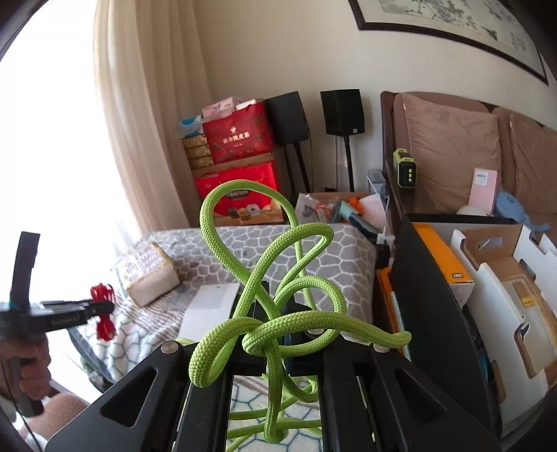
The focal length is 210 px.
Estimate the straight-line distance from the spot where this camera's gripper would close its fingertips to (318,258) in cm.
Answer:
21.7

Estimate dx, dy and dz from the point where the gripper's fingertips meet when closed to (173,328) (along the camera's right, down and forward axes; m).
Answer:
(-0.138, 0.098, 0.124)

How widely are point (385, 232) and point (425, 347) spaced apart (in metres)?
0.44

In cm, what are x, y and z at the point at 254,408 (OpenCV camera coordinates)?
(-1.7, 16.6, 15.0)

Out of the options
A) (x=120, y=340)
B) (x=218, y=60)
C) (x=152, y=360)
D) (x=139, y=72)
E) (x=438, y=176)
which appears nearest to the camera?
(x=152, y=360)

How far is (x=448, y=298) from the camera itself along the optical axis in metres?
0.14

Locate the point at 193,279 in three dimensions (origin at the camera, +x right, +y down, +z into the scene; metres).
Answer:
(-0.139, 0.084, 0.354)

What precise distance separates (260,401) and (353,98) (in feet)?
3.43

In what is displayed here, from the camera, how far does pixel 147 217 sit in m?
0.66

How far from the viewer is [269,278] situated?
12.54 inches

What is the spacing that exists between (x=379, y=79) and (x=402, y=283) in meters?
1.09

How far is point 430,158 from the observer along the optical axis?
2.127ft

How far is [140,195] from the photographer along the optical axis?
64.1 cm

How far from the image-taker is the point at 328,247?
0.35 metres

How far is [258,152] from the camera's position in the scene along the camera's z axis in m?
0.82

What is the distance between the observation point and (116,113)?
1.641 ft

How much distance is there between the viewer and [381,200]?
77.4 cm

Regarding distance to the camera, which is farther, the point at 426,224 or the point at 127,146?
the point at 127,146

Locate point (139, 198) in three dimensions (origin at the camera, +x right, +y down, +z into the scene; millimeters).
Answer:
(-456, -114, 628)

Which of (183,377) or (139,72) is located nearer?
(183,377)

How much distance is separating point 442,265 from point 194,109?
1.18m

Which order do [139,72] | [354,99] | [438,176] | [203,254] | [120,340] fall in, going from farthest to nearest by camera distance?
[354,99], [438,176], [139,72], [203,254], [120,340]

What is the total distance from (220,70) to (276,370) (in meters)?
1.39

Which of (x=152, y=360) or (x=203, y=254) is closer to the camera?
(x=152, y=360)

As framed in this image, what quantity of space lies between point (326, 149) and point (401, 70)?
0.66 meters

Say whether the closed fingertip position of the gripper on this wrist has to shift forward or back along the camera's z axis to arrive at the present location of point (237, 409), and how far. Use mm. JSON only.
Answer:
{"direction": "forward", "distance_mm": 20}

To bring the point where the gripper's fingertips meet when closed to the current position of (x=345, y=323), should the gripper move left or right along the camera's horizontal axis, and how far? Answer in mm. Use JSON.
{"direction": "right", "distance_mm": 25}
